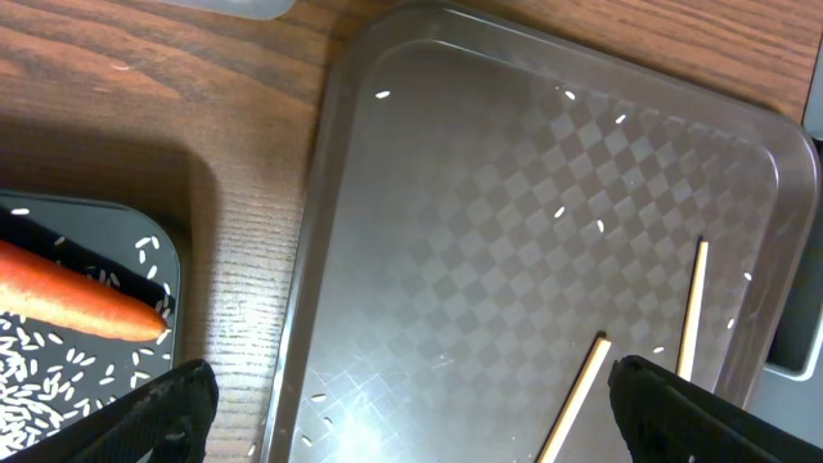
The brown tray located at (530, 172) is the target. How far do I shift sideways and vertically to align? 6.2 centimetres right / 0.2 centimetres up
distance gripper fingertips→the carrot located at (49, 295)? 16.5 centimetres
